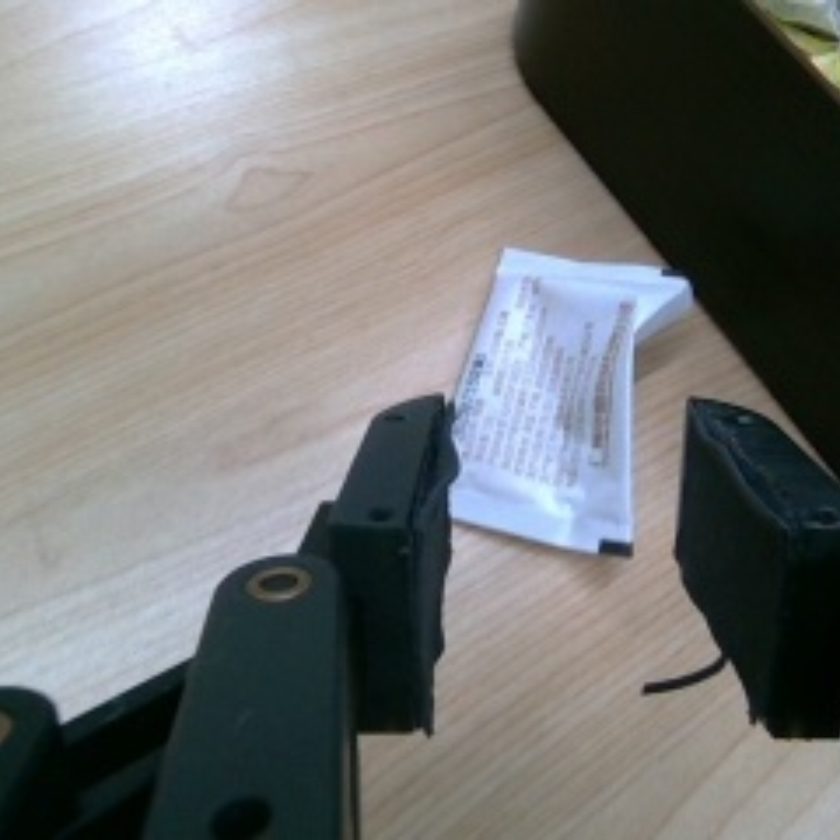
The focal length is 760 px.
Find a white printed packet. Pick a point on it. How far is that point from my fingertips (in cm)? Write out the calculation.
Where the fingertips would meet: at (565, 470), depth ≈ 11.4 cm
White printed packet: at (554, 411), depth ≈ 16.3 cm
Ahead = object depth - fingertip depth = 16.3 - 11.4 = 4.9 cm
Right of the fingertips ≈ 0.2 cm
Down from the fingertips ≈ -0.9 cm
Total distance = sqrt(ahead^2 + right^2 + down^2) = sqrt(4.9^2 + 0.2^2 + (-0.9)^2) = 5.0 cm
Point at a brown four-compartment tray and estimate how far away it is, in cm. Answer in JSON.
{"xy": [810, 299], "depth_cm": 16.0}
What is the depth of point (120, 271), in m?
0.162
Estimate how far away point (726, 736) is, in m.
0.147
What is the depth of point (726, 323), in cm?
18.4
